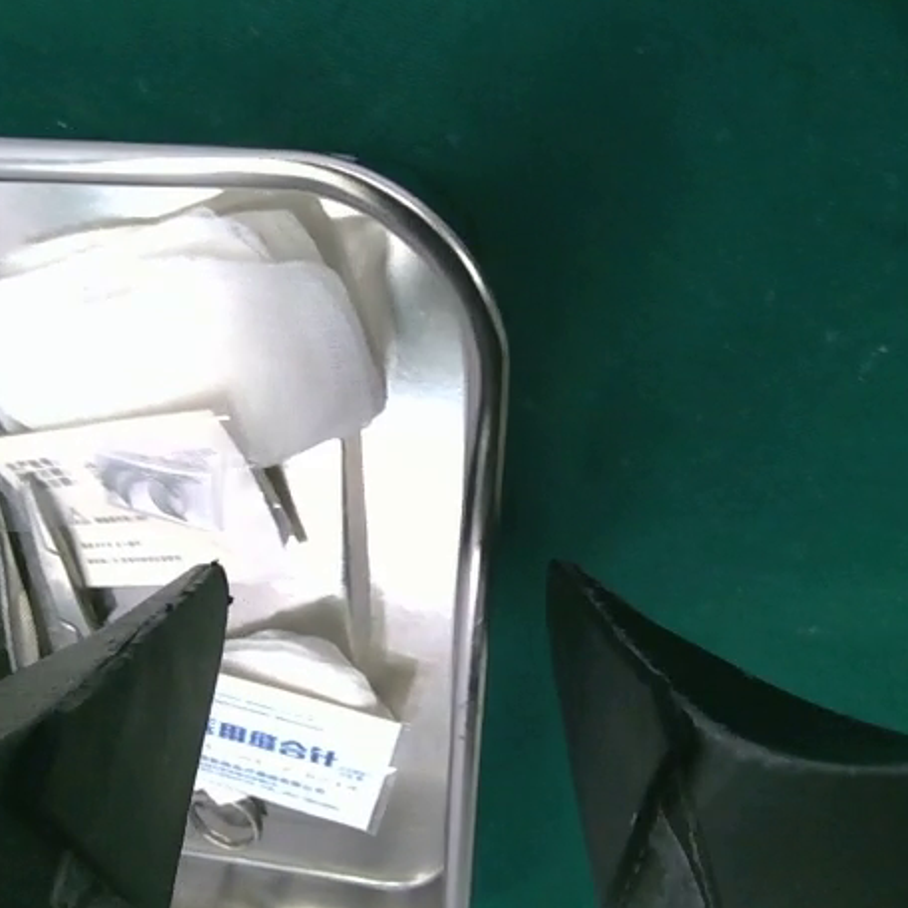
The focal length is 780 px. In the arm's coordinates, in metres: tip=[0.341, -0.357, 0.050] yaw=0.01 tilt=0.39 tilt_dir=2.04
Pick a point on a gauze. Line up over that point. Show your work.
Gauze: pixel (180, 337)
Spot straight below the gripper: (414, 495)
Offset right in the image ≈ -0.046 m
Offset up in the image ≈ 0.037 m
Image right, in the arm's axes = (cos(yaw), sin(yaw)) = (cos(0.01), sin(0.01)) = (1.000, 0.010)
Image up, in the arm's axes = (-sin(yaw), cos(yaw)) = (-0.010, 1.000)
Move = offset right · image right + offset up · image up = -0.046 · (1.000, 0.010) + 0.037 · (-0.010, 1.000) = (-0.046, 0.037) m
Target = tip + move = (0.341, -0.357) + (-0.046, 0.037) = (0.295, -0.320) m
Length of the move = √((-0.046)² + 0.037²) = 0.059 m
Lined up to begin with (within 0.02 m)? 0.059 ≥ 0.02, so no
